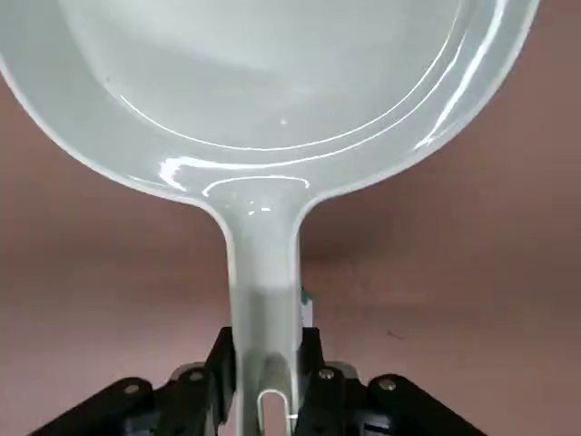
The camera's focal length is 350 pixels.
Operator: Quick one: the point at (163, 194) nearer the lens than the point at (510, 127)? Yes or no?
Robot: Yes.
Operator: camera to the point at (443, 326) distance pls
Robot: 33.4 cm.
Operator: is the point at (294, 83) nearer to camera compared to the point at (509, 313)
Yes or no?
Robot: Yes.
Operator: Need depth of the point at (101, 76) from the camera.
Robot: 17.2 cm.
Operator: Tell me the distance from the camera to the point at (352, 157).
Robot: 16.1 cm.
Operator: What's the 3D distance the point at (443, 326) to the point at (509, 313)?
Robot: 6.3 cm.
